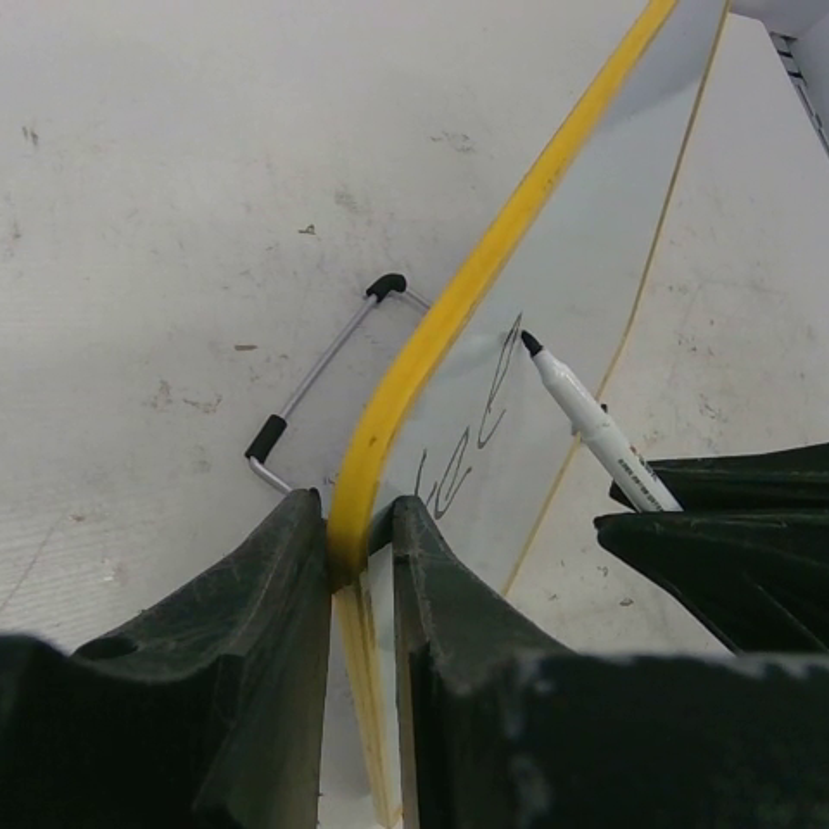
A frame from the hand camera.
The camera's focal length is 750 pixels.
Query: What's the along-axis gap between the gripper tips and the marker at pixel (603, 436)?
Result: About 4.5 cm.
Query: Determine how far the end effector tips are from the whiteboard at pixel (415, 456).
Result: 1.7 cm from the fingertips.
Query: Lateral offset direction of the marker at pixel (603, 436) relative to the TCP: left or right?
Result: I'm going with right.
